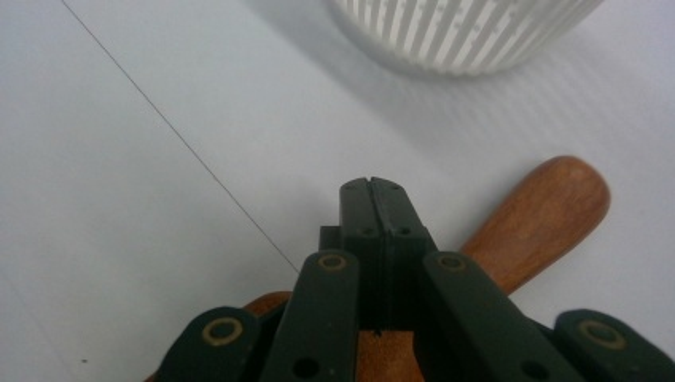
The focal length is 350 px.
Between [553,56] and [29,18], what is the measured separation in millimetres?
250

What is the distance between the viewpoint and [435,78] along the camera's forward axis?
15.5 cm

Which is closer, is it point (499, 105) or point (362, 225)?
point (362, 225)

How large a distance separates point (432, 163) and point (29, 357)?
0.182 m

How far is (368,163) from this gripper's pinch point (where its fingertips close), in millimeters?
41

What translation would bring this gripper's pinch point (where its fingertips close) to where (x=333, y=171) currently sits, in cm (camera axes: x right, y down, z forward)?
(-1.0, -1.5, 3.6)

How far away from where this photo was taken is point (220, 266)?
5.61 inches

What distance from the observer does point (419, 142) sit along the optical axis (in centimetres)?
15.0

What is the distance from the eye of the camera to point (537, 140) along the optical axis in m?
0.148

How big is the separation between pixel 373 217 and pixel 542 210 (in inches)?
2.91

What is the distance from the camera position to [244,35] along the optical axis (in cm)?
16.3

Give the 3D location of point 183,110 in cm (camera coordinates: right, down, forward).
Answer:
(-7.0, -3.6, 15.7)

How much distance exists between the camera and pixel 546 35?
0.416ft

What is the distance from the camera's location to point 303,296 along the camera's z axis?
0.061m

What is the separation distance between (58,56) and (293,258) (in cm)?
15.0

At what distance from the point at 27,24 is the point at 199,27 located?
85 mm

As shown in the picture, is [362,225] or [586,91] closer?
[362,225]

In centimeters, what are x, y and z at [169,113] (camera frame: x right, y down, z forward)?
(-7.6, -3.5, 15.7)

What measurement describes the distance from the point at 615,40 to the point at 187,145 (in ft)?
0.651

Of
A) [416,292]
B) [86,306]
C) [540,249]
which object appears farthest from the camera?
[86,306]

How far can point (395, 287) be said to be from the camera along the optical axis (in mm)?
76

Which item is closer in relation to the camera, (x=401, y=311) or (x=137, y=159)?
(x=401, y=311)

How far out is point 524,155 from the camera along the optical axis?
147 mm

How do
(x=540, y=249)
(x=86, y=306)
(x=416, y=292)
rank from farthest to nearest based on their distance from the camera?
(x=86, y=306)
(x=540, y=249)
(x=416, y=292)

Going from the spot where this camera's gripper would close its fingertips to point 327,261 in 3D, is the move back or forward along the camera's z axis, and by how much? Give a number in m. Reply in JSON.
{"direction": "back", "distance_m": 0.040}

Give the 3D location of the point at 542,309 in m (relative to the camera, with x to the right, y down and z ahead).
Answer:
(0.080, 0.047, 0.135)

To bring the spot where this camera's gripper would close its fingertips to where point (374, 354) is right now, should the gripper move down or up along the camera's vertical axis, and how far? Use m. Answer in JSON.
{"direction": "down", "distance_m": 0.035}
